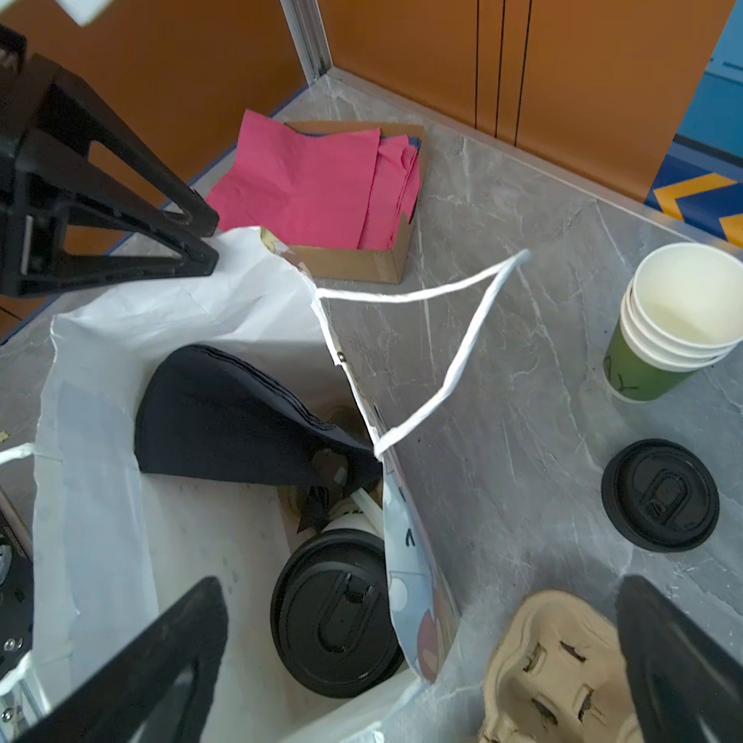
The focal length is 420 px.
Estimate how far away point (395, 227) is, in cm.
51.7
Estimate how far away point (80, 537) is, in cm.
17.7
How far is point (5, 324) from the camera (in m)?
0.594
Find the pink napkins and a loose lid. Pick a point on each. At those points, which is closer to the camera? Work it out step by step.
Pink napkins: at (316, 186), depth ~ 55.4 cm
Loose lid: at (661, 496), depth ~ 35.4 cm
Comparison: 35.4 < 55.4
Closer to the camera: loose lid
